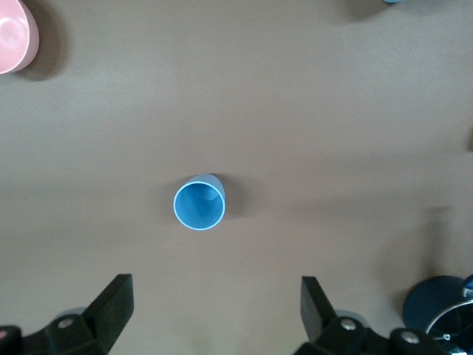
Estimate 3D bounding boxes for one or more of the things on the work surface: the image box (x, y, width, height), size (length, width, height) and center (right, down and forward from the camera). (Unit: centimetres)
- blue plastic cup: [174, 174, 51, 57], [7.8, 7.7, 10.3], [-5.7, 3.0, 48.4] cm

